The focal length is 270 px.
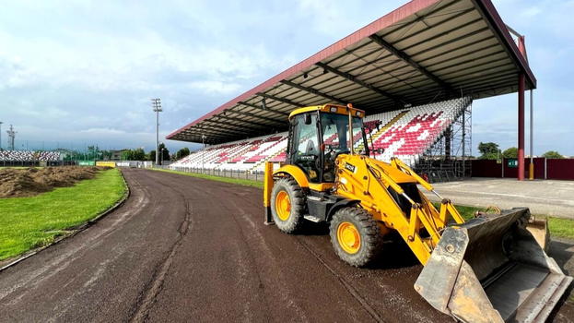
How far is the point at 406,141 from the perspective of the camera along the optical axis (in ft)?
68.4

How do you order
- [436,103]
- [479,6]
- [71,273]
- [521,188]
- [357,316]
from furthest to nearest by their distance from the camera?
[436,103] > [521,188] > [479,6] > [71,273] > [357,316]

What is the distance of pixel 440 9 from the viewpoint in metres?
11.4

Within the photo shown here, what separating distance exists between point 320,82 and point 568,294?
19.1 meters

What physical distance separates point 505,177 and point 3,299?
30.8 metres

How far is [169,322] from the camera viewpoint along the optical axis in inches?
104

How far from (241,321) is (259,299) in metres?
0.44

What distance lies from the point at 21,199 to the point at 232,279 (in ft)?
36.2

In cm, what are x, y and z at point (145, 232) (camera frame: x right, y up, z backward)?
(-319, -159, -606)

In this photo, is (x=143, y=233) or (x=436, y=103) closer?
(x=143, y=233)

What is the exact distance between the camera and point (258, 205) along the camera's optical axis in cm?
964

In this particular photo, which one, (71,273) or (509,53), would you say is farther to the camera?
(509,53)

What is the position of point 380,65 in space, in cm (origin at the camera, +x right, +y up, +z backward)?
(596, 610, -1706)

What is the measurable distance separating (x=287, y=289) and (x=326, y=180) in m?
2.29

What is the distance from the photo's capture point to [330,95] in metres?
23.8

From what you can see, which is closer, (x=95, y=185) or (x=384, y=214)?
(x=384, y=214)

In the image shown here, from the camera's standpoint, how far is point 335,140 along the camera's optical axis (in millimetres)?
5430

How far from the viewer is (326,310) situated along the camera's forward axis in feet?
9.39

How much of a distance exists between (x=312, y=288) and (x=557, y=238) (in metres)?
5.33

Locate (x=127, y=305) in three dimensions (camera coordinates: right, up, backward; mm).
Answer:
(-1752, -1575, -2959)

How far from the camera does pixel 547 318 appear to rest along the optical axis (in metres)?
2.64

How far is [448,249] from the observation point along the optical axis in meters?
2.74

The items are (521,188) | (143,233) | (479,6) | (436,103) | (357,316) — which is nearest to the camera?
(357,316)
